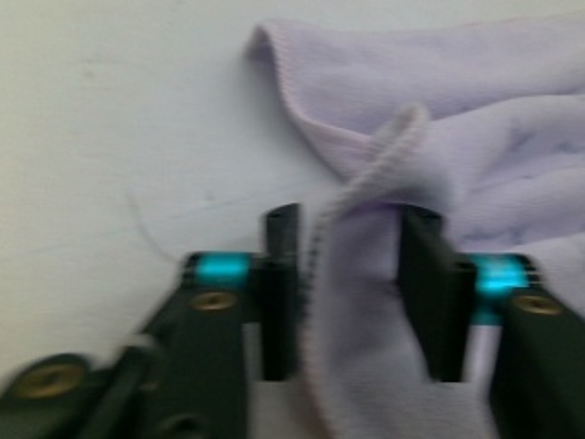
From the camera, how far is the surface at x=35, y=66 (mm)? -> 150 millimeters.
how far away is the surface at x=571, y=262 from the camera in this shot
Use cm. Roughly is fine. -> 12 centimeters.
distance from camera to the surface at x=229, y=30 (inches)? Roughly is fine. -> 7 inches.
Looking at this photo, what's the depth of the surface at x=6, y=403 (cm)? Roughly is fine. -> 5 centimeters.
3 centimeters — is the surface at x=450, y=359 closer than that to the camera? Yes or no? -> No.
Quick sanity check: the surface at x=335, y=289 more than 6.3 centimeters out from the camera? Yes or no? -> Yes.
